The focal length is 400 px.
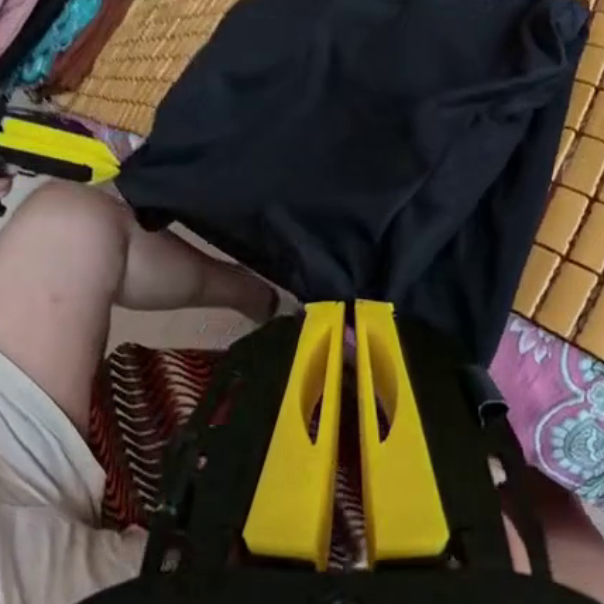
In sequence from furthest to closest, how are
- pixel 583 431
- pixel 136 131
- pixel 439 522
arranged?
1. pixel 136 131
2. pixel 583 431
3. pixel 439 522

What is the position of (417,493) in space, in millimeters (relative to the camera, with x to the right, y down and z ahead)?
(20, 34, 63)

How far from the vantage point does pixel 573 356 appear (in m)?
0.194

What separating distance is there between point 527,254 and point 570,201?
4.9cm

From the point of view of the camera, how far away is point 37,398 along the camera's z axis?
0.401 metres

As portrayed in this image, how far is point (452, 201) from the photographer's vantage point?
0.231 metres

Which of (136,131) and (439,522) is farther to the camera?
(136,131)

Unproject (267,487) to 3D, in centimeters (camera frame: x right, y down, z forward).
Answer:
(-0.7, 3.3, 6.7)

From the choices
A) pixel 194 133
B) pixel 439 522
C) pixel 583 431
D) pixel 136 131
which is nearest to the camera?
pixel 439 522

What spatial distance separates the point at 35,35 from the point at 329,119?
2.583ft

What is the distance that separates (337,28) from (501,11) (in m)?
0.138

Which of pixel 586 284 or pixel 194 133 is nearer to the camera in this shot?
pixel 586 284

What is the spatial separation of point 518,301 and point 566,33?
0.652ft

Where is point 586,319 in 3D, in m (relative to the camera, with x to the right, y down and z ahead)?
(0.164, 0.010, 0.191)

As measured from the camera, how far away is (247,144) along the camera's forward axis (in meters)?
0.327

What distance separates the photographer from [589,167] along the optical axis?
0.202 metres

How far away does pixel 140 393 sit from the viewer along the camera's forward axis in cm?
45.1

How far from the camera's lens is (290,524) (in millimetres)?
61

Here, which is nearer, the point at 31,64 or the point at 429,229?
the point at 429,229

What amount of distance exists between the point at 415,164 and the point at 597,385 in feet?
0.586

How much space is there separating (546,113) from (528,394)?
0.185 m

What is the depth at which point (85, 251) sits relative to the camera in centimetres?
50.9

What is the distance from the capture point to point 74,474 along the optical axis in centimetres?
38.7
